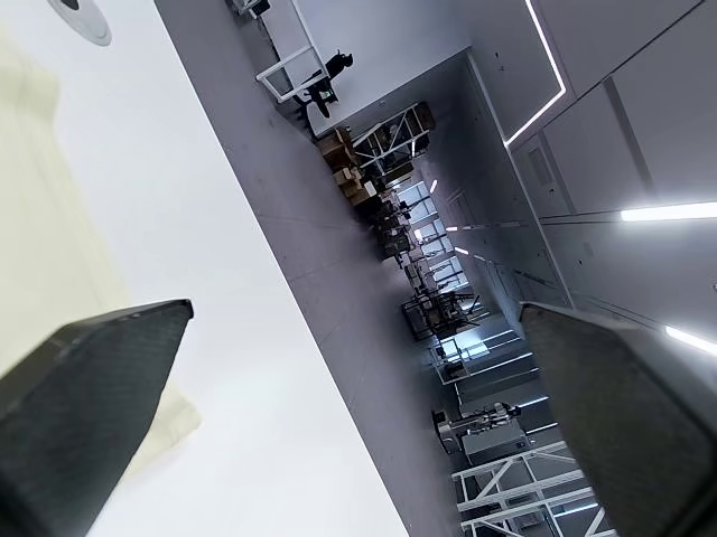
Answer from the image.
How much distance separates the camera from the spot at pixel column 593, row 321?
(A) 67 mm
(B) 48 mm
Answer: (A) 67 mm
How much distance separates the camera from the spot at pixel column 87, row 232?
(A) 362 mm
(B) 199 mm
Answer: (B) 199 mm
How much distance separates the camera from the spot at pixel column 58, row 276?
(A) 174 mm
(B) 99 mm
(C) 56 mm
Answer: (A) 174 mm
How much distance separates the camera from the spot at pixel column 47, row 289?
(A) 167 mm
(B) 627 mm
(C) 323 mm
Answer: (A) 167 mm
